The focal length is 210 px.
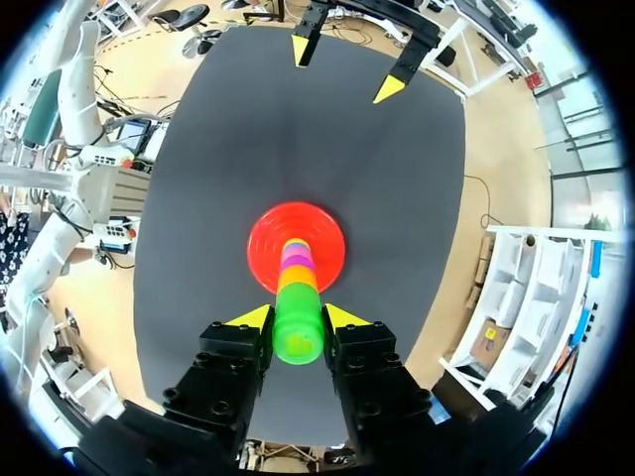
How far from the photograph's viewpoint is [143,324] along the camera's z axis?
368 millimetres

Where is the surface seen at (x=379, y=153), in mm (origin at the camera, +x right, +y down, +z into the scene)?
(145, -155, 375)

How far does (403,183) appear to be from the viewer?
1.250 ft

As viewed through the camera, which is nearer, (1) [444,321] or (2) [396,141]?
(2) [396,141]

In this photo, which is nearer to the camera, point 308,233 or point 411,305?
point 308,233

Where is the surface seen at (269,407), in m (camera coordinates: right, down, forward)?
(-0.094, 0.457, 0.398)

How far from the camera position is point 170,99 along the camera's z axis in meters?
1.054

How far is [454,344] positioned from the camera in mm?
1186

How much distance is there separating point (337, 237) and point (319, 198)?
0.252 feet

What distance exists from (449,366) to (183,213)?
1.832 m

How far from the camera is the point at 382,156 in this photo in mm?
376

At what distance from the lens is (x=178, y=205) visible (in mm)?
361

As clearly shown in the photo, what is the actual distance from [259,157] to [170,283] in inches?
12.54

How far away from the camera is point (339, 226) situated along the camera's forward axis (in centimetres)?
38.0

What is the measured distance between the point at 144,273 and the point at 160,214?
0.467 feet

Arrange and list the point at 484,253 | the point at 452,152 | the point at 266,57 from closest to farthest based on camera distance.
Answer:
1. the point at 266,57
2. the point at 452,152
3. the point at 484,253

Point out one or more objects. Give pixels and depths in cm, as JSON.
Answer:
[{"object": "upright green cylinder", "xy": [297, 337], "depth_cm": 7.2}]

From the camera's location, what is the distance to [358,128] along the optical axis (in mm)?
370
